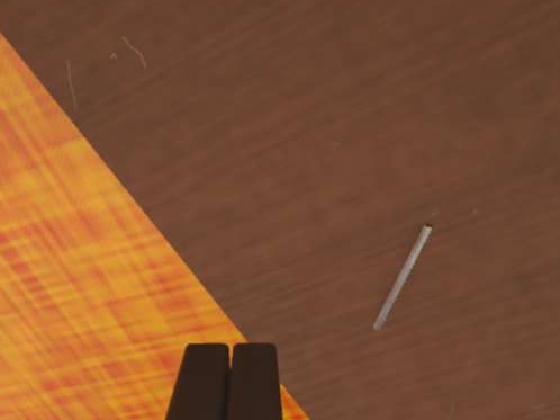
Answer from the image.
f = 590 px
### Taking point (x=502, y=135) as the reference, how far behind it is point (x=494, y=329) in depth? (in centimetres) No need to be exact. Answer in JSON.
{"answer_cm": 5}

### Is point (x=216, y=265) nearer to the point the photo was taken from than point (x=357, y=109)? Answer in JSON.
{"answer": false}

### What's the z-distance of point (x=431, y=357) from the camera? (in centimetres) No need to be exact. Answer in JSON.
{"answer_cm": 26}

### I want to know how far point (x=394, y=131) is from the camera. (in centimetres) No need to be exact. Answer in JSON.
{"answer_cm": 20}

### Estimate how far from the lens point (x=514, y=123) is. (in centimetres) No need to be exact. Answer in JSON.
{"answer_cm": 20}

